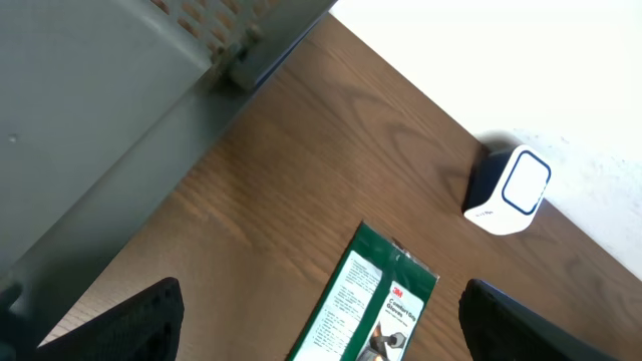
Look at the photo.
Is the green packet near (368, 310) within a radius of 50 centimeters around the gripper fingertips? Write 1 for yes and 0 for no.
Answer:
1
